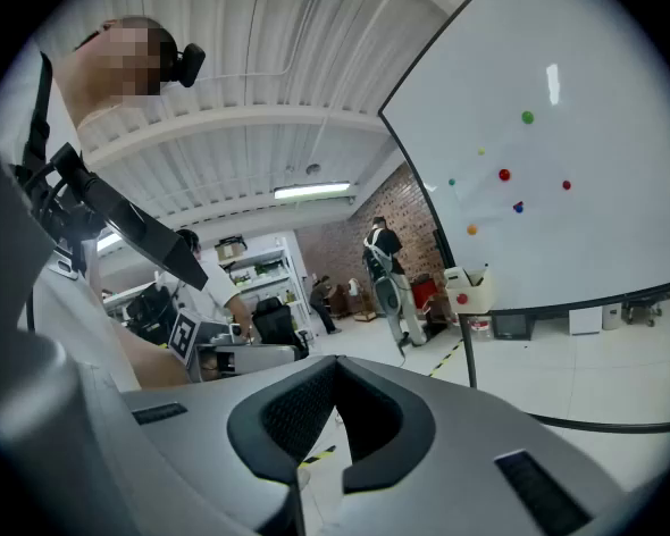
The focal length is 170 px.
The spot at pixel [387, 177] and the spot at pixel [366, 306] differ in depth, and the closer of them is the spot at pixel [387, 177].
The image puts the spot at pixel [235, 195] at a depth of 250 cm.
The estimated depth of the spot at pixel [379, 136] from the camera is 222 cm.
The spot at pixel [350, 111] has a depth from the camera of 167 cm.
The spot at pixel [423, 200] and the spot at pixel [379, 136] sit about 120 cm from each other.
The distance between the lens and the spot at pixel [423, 200] is 229 cm.
From the viewpoint of this photo, the spot at pixel [259, 313] is 213 cm away.
Measured in 3D, the distance from the spot at pixel [235, 195] to the spot at pixel [366, 306] is 375 cm.
